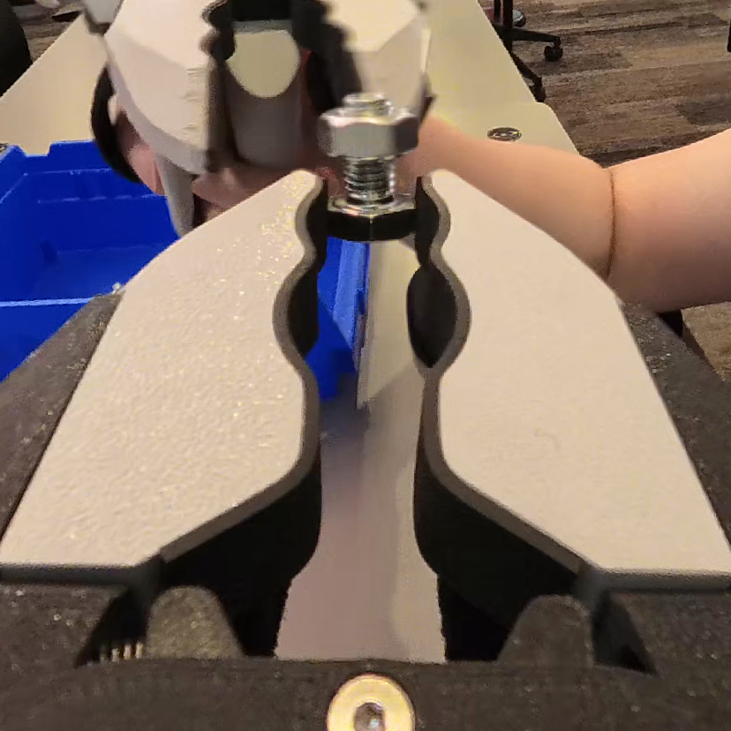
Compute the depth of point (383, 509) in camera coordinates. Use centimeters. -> 41
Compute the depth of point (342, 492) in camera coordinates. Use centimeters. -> 42
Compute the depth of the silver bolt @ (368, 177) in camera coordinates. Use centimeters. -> 12
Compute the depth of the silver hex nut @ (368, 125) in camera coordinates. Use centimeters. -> 12
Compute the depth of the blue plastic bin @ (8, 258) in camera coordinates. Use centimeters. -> 56
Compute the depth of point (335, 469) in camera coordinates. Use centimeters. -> 44
